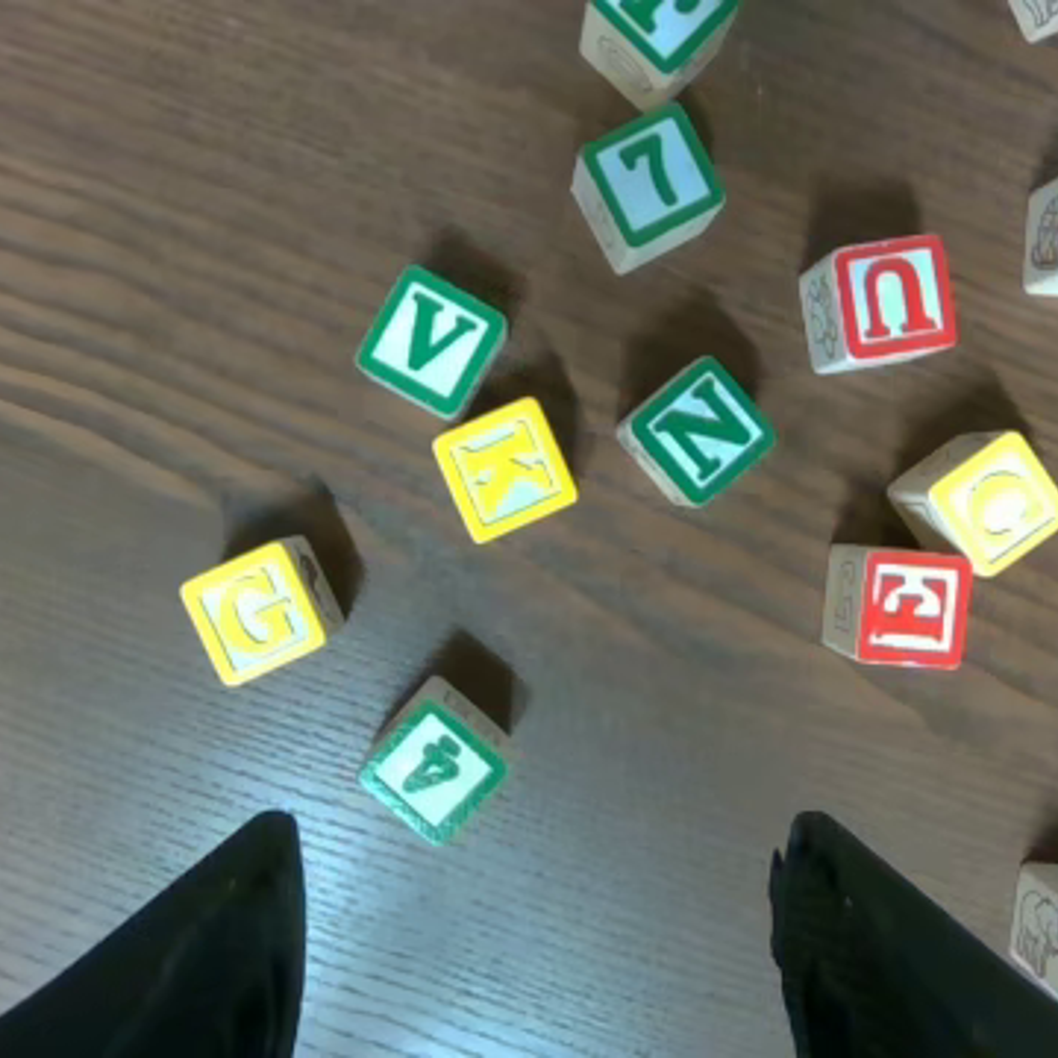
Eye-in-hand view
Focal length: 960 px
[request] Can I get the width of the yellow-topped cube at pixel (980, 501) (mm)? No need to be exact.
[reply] ~36 mm
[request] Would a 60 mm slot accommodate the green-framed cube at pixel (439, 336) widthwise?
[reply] yes
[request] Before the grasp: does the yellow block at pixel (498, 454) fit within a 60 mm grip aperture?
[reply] yes
